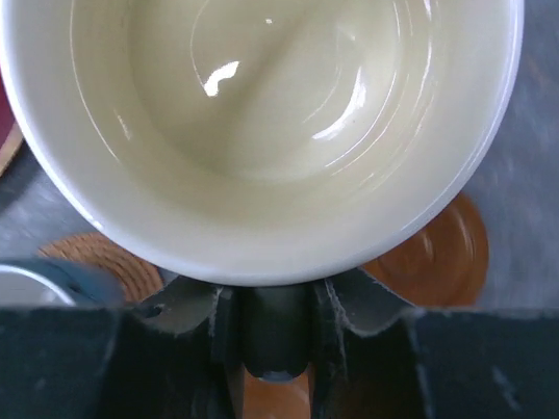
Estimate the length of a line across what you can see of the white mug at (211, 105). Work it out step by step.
Real span ≈ 9.2 cm
Edges: (13, 105), (506, 105)
Span in pixels = 506 - 13 = 493 px
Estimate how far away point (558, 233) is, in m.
0.31
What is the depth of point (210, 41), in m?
0.12
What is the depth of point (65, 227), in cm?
28.9
